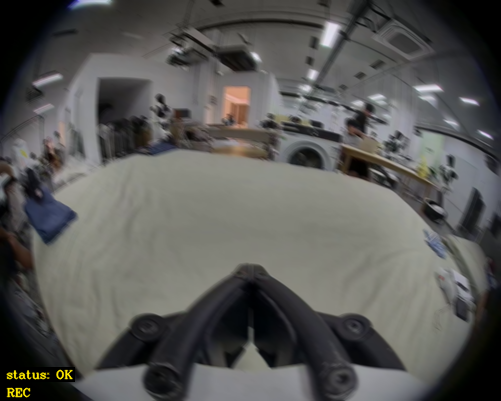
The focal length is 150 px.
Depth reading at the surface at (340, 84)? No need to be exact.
approx. 5.46 m
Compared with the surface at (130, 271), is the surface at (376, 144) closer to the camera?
nope
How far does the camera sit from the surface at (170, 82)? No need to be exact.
approx. 3.63 m
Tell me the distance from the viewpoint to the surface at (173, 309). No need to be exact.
approx. 0.15 m
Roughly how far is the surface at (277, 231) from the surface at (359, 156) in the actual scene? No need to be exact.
approx. 1.40 m
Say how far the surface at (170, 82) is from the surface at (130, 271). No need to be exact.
approx. 6.10 m
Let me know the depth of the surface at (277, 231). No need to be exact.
approx. 0.33 m
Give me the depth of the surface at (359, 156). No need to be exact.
approx. 1.15 m
